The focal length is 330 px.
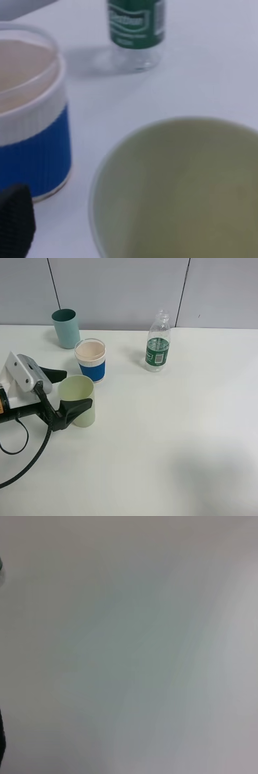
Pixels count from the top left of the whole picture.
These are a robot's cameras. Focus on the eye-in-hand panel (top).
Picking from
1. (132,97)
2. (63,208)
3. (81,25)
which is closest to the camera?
(63,208)

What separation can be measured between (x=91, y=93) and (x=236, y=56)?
0.185 metres

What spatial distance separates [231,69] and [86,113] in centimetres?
18.1

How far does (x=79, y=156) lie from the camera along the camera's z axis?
31.4 centimetres

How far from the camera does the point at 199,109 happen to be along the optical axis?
1.145 feet

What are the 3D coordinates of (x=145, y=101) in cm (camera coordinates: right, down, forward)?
(1.9, -3.1, 35.9)

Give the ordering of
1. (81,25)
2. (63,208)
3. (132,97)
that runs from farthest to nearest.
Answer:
1. (81,25)
2. (132,97)
3. (63,208)

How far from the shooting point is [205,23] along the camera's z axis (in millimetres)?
450

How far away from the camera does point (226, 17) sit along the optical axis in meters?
0.457

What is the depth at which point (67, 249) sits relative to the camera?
0.262 m

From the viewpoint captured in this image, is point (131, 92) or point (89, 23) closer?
point (131, 92)

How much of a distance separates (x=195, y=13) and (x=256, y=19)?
0.083 metres

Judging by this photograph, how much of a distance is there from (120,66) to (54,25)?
5.40 inches

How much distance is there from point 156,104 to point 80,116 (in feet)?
0.270

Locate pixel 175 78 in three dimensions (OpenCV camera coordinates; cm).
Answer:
(5.5, -6.0, 38.2)

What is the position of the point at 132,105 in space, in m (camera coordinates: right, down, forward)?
(0.003, -0.025, 0.355)

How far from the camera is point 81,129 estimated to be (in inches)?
13.18

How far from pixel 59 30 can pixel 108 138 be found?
8.26 inches

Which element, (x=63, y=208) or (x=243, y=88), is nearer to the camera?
(x=63, y=208)

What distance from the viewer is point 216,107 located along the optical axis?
35.0 centimetres

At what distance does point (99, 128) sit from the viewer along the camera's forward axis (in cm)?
33.3

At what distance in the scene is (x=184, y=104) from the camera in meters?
0.354

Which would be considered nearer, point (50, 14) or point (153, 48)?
point (153, 48)
